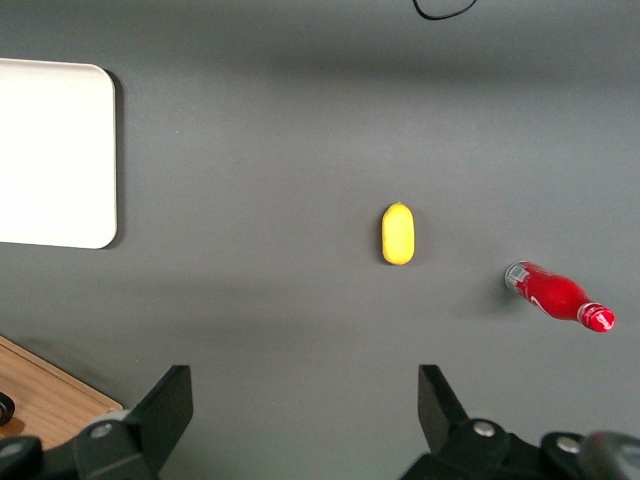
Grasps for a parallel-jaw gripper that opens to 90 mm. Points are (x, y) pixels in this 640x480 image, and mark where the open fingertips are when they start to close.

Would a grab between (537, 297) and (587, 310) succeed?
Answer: No

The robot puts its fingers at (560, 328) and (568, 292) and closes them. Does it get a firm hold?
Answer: No

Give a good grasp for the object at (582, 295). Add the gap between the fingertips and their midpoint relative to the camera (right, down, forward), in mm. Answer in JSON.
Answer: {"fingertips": [[570, 341], [594, 280]], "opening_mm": 73, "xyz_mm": [287, 79, 425]}

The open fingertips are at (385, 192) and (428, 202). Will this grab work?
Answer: No

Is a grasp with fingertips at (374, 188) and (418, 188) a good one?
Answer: No

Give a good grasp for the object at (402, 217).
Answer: [[374, 233], [418, 233]]

